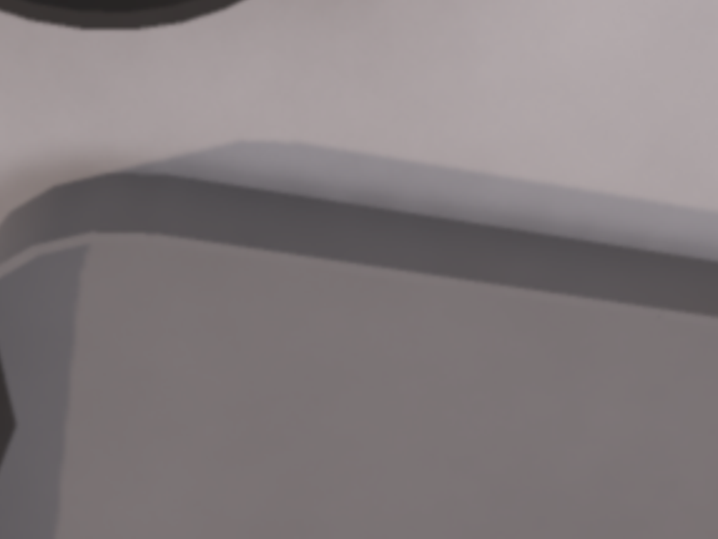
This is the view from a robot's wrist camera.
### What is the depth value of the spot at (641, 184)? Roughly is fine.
22 centimeters.

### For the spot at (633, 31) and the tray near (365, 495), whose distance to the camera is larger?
The tray near (365, 495).

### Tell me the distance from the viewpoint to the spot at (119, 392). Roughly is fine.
25 centimeters.

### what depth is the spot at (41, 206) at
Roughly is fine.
22 centimeters.

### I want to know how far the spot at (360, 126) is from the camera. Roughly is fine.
21 centimeters.

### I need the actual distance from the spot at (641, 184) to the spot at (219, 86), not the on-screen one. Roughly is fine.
8 centimeters.

